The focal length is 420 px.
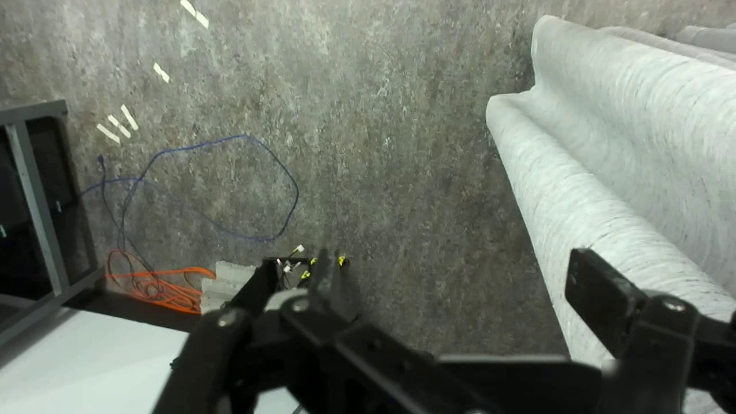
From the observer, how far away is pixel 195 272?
1951mm

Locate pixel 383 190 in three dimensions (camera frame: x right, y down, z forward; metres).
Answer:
(0.053, -0.066, 1.542)

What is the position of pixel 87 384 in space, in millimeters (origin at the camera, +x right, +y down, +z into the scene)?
(-1098, 689, 1648)

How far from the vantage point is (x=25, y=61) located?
66.60 inches

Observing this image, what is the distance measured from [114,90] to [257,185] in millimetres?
668

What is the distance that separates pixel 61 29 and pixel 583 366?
2057mm

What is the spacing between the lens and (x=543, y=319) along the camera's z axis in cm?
157.7

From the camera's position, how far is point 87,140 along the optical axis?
1.79 meters

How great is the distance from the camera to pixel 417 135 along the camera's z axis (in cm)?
143.3

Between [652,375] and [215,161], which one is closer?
[652,375]

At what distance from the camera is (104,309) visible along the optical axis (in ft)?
6.70

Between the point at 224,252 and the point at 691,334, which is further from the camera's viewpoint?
the point at 224,252

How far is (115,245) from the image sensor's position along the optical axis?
6.554ft

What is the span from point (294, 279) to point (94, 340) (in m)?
0.97

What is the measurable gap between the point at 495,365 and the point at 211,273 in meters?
2.01

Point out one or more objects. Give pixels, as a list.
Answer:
- curtain (609, 154)

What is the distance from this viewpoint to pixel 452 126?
1.39 m
